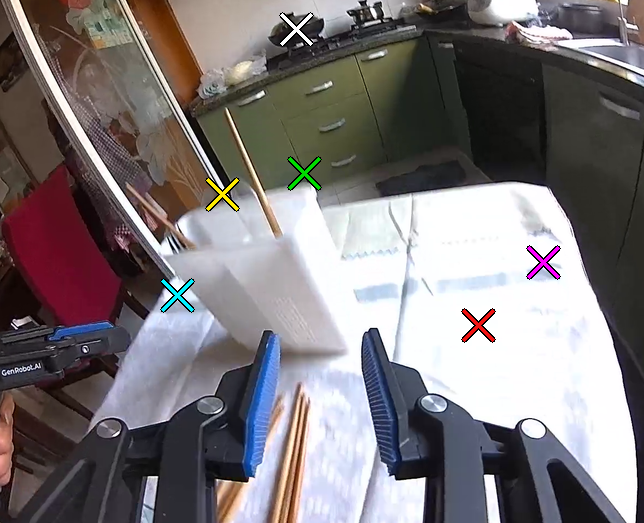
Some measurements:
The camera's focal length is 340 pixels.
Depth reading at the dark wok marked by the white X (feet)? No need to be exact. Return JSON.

{"value_ft": 5}

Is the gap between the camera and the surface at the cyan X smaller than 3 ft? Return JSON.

{"value": true}

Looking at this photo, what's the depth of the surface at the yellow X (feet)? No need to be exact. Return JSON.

{"value_ft": 6}

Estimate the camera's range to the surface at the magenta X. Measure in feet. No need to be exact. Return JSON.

{"value_ft": 1}

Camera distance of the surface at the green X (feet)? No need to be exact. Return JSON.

{"value_ft": 6}

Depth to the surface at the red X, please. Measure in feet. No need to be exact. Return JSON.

{"value_ft": 1}

